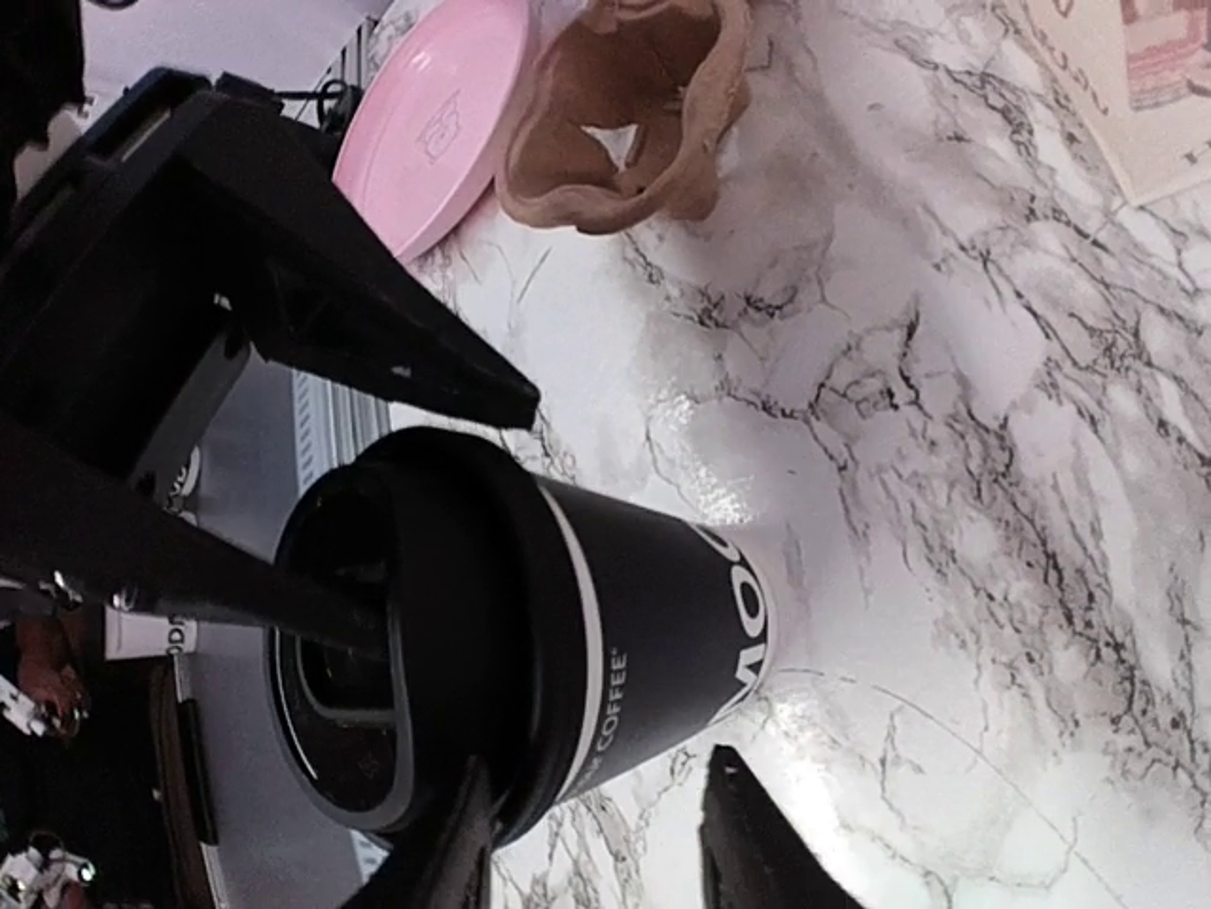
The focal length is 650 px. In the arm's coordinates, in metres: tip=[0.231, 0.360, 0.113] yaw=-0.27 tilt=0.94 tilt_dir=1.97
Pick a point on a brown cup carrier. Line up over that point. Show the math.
Brown cup carrier: pixel (653, 67)
Where the gripper would land: (827, 693)
Error right in the picture ≈ -0.031 m
Error up in the picture ≈ 0.226 m
Picture right, in the arm's axes = (cos(yaw), sin(yaw)) = (cos(-0.27), sin(-0.27)) = (0.964, -0.267)
Picture up, in the arm's axes = (-sin(yaw), cos(yaw)) = (0.267, 0.964)
Move = error right × picture right + error up × picture up = -0.031 × (0.964, -0.267) + 0.226 × (0.267, 0.964) = (0.030, 0.226) m
Target = tip + move = (0.231, 0.360) + (0.030, 0.226) = (0.261, 0.586) m
Length of the move = √(0.030² + 0.226²) = 0.228 m
Lined up already (within 0.02 m)? 0.228 ≥ 0.02, so no
